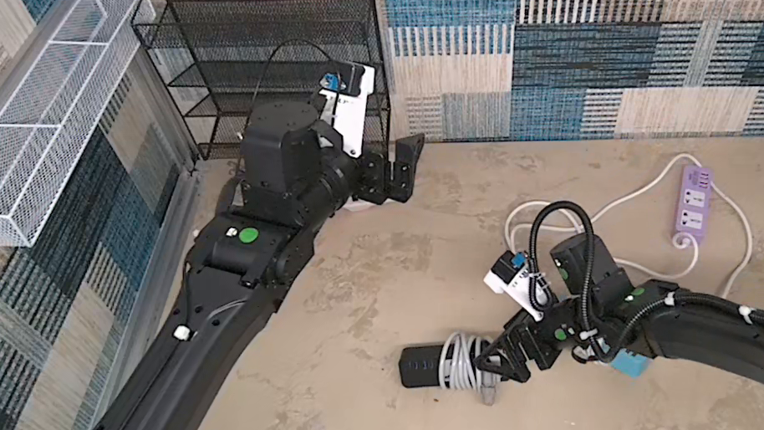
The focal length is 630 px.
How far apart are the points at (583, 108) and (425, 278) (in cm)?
45.6
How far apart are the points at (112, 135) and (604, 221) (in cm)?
82.9
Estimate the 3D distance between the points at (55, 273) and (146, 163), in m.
0.31
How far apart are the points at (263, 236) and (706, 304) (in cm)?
42.8
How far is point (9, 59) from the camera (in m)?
0.79
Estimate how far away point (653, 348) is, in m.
0.67
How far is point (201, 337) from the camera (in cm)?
47.1
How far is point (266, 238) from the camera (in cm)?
52.5
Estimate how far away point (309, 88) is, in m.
1.16
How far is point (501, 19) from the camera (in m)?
1.07
